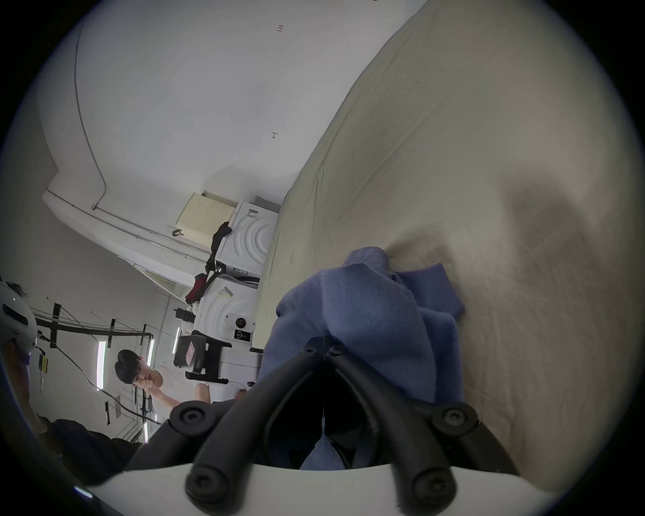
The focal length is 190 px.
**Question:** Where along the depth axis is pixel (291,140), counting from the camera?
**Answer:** I'd say 102.4cm.

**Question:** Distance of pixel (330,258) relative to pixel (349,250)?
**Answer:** Approximately 4.5cm.

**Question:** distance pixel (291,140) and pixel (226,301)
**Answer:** About 108.5cm apart.

